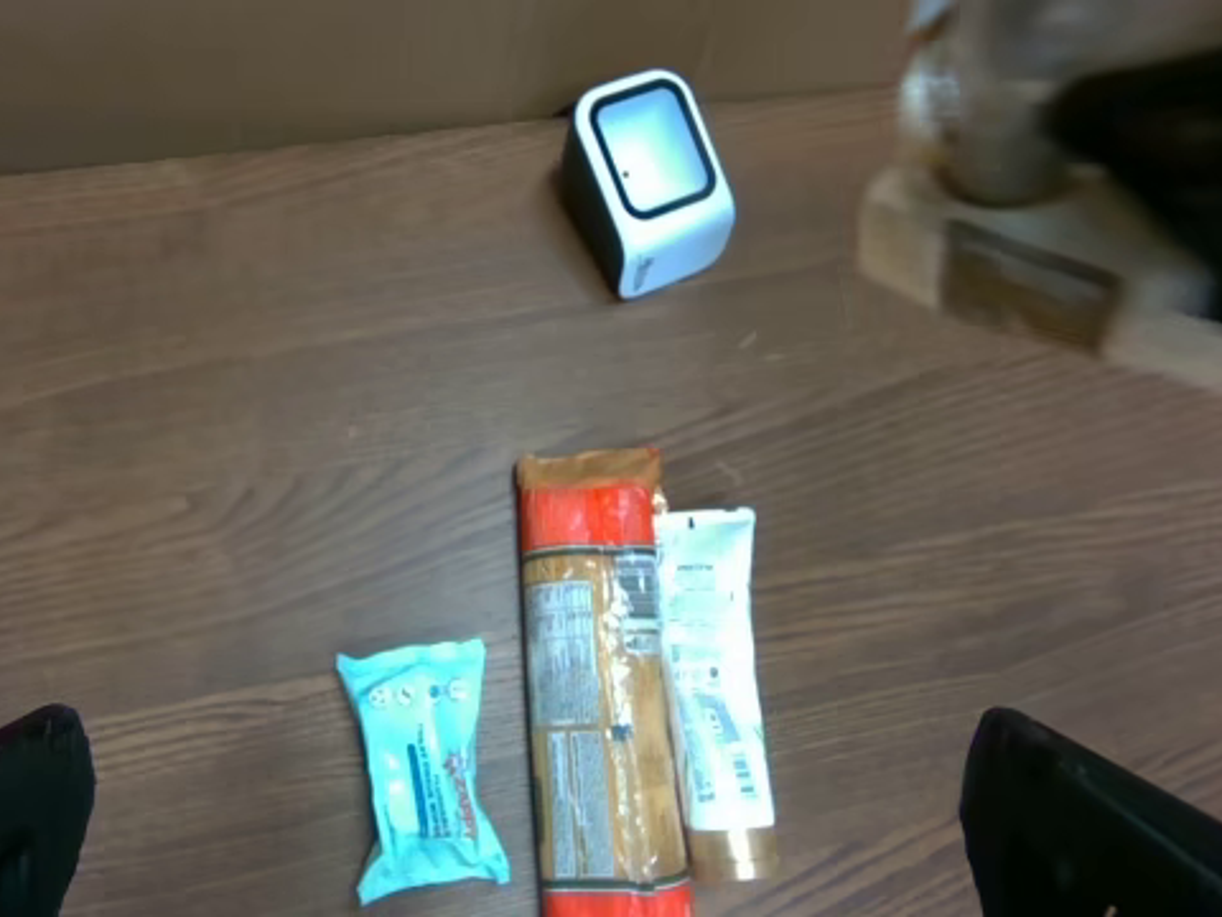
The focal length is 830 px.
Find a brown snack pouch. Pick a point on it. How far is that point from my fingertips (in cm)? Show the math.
Where the fingertips would meet: pixel (507, 753), depth ≈ 9.5 cm
Brown snack pouch: pixel (589, 495), depth ≈ 50.6 cm
Forward = object depth − fingertip depth = 50.6 − 9.5 = 41.1 cm
Right of the fingertips ≈ 4.6 cm
Down from the fingertips ≈ -1.2 cm
Distance = √(forward² + right² + down²) = √(41.1² + 4.6² + (-1.2)²) = 41.4 cm
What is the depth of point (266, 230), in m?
0.58
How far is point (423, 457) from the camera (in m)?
0.54
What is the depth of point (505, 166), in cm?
62.5
